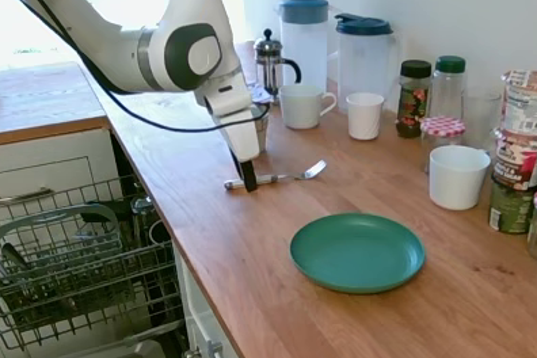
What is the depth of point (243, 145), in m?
0.815
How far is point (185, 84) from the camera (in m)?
0.724
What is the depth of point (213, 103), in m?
0.789
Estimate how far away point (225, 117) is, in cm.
80.0
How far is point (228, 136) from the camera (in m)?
0.802
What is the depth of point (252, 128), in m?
0.809
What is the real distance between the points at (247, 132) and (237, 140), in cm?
1.9
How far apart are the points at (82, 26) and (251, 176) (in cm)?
34.5
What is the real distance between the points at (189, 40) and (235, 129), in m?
0.147
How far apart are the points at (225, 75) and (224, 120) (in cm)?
7.1
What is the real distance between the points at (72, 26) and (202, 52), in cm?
16.6
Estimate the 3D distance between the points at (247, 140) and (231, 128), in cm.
3.1
